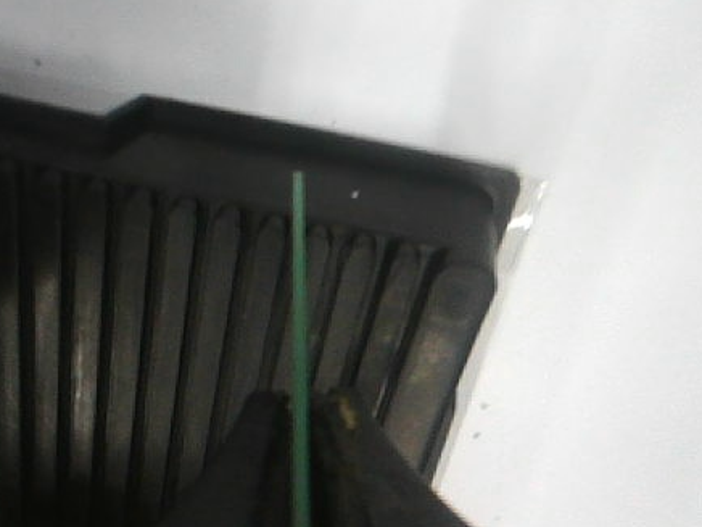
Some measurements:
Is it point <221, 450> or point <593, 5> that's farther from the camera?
point <593, 5>
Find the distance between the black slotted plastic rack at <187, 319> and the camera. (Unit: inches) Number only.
6.9
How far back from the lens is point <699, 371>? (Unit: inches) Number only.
8.4
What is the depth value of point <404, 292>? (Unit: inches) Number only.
6.6
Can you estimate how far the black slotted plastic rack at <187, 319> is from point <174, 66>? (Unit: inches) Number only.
2.3
